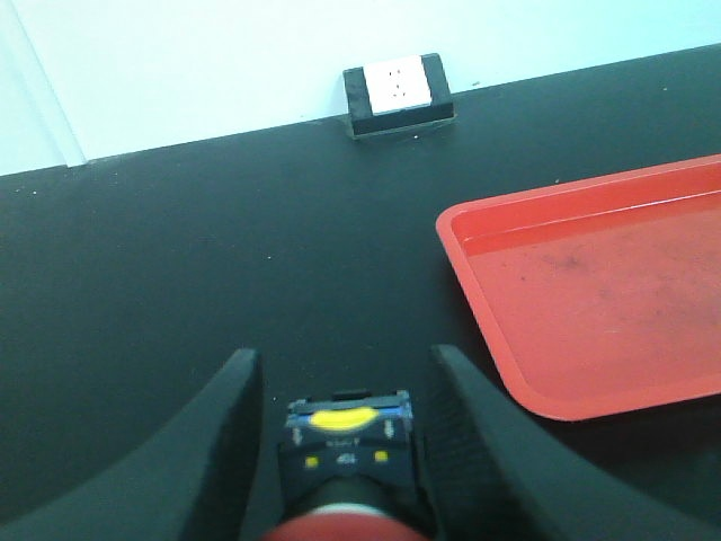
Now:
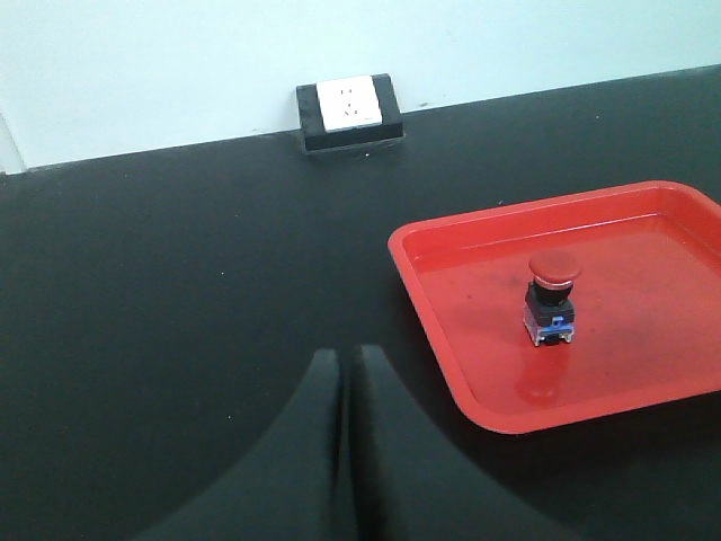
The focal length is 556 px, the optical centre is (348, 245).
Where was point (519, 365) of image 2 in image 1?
[577, 350]
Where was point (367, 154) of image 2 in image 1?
[416, 137]
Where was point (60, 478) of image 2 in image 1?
[113, 456]
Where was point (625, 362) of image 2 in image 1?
[695, 346]
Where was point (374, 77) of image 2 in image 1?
[423, 57]
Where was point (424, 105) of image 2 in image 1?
[476, 84]
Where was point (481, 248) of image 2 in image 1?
[536, 229]
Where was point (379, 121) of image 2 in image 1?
[428, 102]
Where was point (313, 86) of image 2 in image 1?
[360, 69]
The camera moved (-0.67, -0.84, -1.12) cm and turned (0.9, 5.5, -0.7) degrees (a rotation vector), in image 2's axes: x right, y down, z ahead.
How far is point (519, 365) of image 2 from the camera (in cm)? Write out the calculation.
Match in image 1: (577, 350)
Lens distortion: small
Without the rotation = (577, 350) rotated by (-0.9, -5.5, 0.7) degrees = (516, 358)
Shift in y = 358 - 365 = -7 px, too small to triangulate
Estimated depth ≈ 44.4 cm
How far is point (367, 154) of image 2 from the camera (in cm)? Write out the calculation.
Match in image 1: (416, 137)
Lens distortion: small
Without the rotation = (416, 137) rotated by (-0.9, -5.5, 0.7) degrees = (363, 147)
Shift in y = 147 - 154 = -7 px, too small to triangulate
Estimated depth ≈ 78.3 cm
